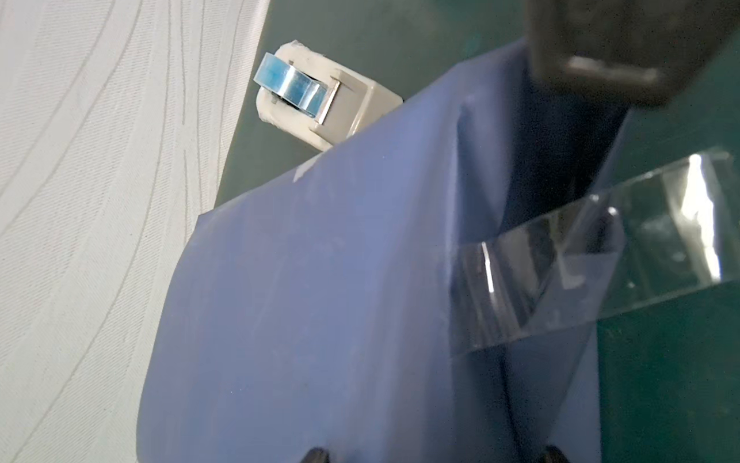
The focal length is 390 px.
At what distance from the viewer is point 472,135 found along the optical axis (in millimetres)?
82

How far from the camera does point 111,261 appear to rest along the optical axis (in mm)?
437

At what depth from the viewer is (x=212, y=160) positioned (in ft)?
1.661

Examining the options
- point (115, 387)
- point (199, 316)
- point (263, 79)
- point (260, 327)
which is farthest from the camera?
point (115, 387)

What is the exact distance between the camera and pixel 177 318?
216 mm

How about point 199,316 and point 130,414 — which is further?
point 130,414

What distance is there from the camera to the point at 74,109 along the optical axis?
1.414 feet

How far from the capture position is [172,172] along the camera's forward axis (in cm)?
47.7

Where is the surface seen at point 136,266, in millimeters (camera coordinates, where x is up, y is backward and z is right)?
(-36, -449, -237)

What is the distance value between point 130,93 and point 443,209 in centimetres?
47.8

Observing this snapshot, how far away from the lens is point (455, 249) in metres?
0.077

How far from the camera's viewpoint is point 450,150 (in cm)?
8.3

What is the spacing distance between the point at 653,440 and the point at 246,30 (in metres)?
0.586

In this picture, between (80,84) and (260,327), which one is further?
(80,84)

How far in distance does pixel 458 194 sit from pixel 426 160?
0.049 ft

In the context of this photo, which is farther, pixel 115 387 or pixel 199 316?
pixel 115 387

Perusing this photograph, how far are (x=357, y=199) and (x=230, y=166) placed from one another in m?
0.417

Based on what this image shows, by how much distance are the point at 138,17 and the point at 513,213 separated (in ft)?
1.717

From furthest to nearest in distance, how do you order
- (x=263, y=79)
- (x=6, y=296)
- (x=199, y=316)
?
(x=6, y=296) → (x=263, y=79) → (x=199, y=316)

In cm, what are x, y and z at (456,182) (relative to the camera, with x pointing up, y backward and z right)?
(0.9, -8.0, 1.9)

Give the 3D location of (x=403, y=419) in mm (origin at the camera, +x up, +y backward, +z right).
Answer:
(-35, -74, 7)

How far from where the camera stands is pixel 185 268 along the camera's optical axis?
227mm

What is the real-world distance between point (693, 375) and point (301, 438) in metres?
0.111
